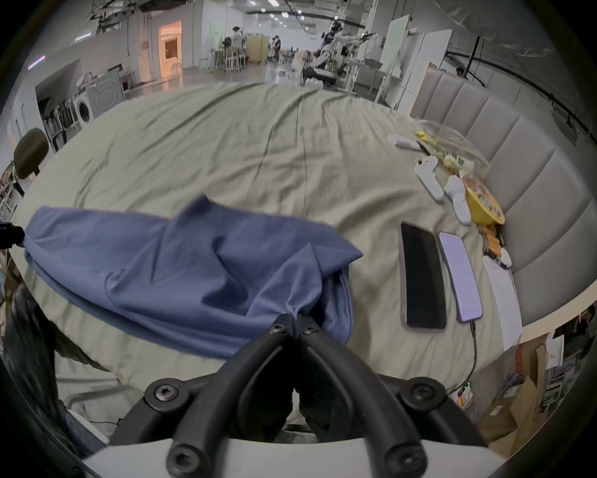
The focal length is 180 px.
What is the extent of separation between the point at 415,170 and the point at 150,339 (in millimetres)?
579

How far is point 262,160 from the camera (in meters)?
0.303

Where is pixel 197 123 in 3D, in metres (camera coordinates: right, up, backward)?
(-0.260, 0.299, -0.370)

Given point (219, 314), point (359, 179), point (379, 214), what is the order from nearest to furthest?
point (219, 314), point (379, 214), point (359, 179)

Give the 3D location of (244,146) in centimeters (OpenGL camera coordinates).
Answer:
(-10.5, 17.9, -32.1)

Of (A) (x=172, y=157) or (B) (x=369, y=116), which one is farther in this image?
(B) (x=369, y=116)

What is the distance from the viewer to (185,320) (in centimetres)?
13.6

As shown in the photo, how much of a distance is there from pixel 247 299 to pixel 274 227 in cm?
8.8

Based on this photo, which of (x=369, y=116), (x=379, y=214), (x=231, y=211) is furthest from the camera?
(x=369, y=116)

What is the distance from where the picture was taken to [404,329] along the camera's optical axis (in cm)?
17.7

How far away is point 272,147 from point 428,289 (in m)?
0.359

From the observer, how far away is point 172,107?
1.476 feet

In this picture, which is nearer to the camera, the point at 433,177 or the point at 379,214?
the point at 379,214

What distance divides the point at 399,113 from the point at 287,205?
1.004 meters

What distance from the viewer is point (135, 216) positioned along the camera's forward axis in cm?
19.5

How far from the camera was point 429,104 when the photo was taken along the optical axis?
23.01 inches

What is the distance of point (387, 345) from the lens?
166 millimetres

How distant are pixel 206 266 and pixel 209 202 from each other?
9.1 centimetres

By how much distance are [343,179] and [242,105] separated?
0.433 m

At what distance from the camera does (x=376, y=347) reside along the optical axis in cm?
16.4

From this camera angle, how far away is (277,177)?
28.3cm

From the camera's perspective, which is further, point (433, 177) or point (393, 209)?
point (433, 177)

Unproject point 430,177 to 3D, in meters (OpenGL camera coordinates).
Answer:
(0.305, 0.142, -0.342)
